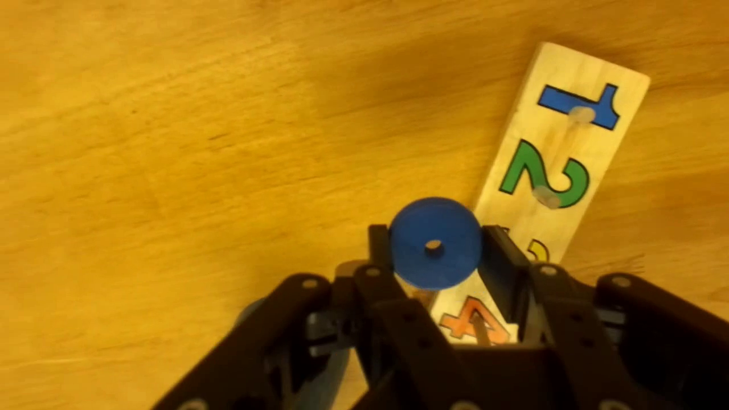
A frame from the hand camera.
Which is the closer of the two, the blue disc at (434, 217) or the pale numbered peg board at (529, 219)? blue disc
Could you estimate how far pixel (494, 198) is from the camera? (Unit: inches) 8.9
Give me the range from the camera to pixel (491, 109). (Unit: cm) 21.9
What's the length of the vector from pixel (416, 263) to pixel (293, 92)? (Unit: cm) 12.1
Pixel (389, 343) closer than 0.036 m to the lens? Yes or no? No.
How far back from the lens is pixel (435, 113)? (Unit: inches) 8.8
